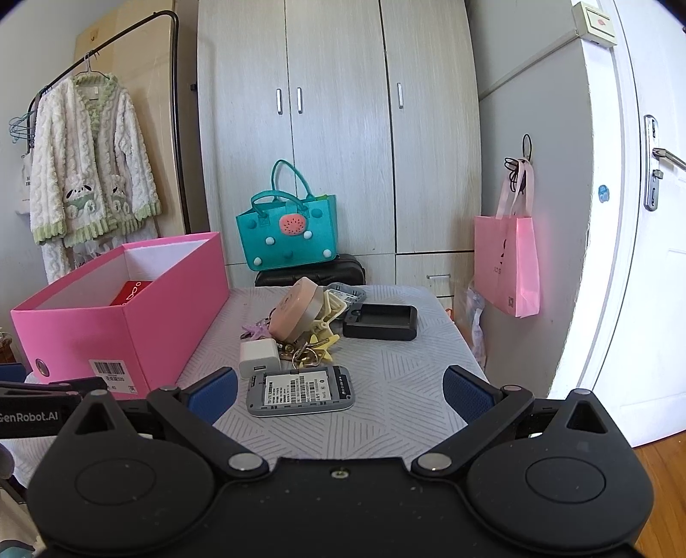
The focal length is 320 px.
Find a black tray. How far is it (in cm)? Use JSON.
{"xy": [382, 322], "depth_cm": 41.0}
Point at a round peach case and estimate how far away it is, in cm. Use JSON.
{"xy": [294, 313], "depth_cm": 36.5}
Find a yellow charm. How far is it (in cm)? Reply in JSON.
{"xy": [326, 343], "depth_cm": 35.6}
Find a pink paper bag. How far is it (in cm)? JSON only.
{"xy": [508, 266], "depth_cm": 77.9}
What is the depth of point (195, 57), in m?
1.029
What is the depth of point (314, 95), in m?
0.984
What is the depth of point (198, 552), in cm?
3.3
